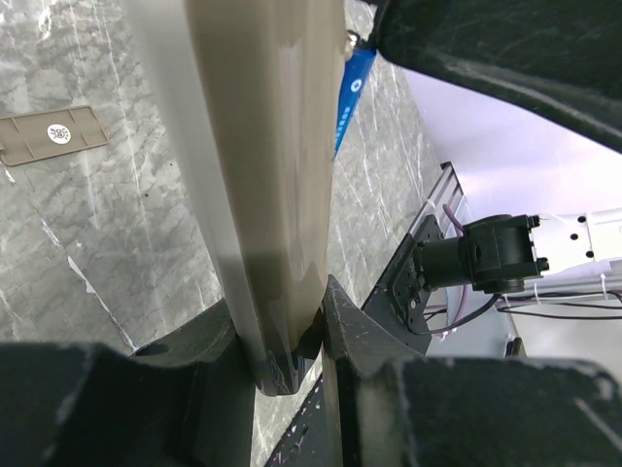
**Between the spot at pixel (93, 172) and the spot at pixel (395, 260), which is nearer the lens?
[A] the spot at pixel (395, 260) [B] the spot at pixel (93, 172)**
B

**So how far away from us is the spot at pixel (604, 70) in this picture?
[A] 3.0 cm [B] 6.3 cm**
B

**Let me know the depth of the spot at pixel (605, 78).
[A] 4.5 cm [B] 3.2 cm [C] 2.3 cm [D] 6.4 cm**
D

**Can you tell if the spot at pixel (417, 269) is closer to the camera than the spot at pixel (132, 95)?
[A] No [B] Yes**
A

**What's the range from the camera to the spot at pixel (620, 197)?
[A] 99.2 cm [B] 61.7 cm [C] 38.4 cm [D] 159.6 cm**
B

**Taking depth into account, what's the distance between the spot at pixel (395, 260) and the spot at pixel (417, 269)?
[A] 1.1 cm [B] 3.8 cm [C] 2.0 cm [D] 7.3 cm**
B

